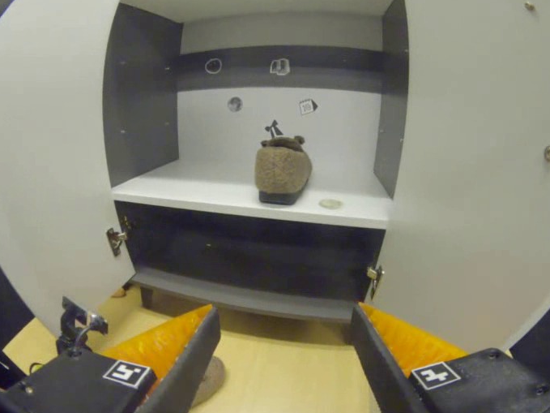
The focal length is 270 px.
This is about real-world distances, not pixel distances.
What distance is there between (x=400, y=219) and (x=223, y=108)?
50.6cm

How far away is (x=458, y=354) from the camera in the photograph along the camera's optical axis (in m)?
0.070

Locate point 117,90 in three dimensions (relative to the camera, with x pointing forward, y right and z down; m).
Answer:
(0.376, -0.300, -0.248)

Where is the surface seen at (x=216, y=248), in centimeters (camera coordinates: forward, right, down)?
(55.7, -12.9, 10.5)

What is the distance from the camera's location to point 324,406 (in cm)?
28.4

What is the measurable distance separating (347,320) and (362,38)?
2.108ft

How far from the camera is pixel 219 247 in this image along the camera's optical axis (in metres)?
0.561

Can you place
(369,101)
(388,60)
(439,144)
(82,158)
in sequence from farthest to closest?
(369,101) → (388,60) → (82,158) → (439,144)

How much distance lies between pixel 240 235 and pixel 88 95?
1.557ft

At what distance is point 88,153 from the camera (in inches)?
13.06

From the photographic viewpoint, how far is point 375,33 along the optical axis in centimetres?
43.0

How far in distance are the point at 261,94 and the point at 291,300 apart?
50.3 cm

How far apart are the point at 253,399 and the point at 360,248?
1.378 feet

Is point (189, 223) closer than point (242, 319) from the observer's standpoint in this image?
No

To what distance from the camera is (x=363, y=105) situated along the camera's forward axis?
517mm

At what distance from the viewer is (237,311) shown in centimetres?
50.5

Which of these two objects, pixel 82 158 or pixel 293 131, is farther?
pixel 293 131

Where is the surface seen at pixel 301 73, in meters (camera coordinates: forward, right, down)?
(0.518, 0.058, -0.343)

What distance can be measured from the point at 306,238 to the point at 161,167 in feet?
1.317

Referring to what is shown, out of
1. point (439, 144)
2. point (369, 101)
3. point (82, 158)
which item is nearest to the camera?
point (439, 144)

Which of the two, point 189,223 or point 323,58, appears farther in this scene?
point 189,223

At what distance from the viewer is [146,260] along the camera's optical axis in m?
0.490

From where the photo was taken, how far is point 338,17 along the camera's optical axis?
0.434 meters
